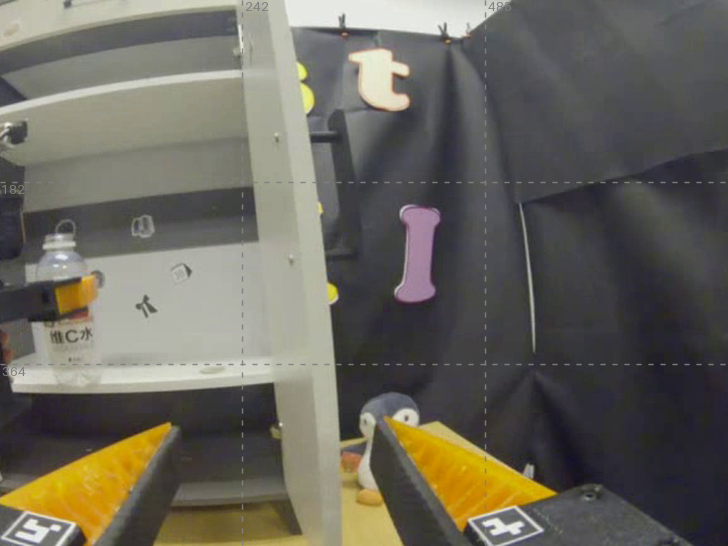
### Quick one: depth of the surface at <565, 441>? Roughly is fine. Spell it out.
one hundred three centimetres

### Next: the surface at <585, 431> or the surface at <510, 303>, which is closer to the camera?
the surface at <585, 431>

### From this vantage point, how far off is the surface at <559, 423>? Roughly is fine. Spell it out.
one hundred seven centimetres

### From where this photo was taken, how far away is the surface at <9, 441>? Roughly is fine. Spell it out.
forty-seven centimetres

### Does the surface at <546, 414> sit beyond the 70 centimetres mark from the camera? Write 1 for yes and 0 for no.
1

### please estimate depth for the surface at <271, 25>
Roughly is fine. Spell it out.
twenty-four centimetres

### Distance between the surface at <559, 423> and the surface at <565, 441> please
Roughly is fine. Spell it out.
seven centimetres

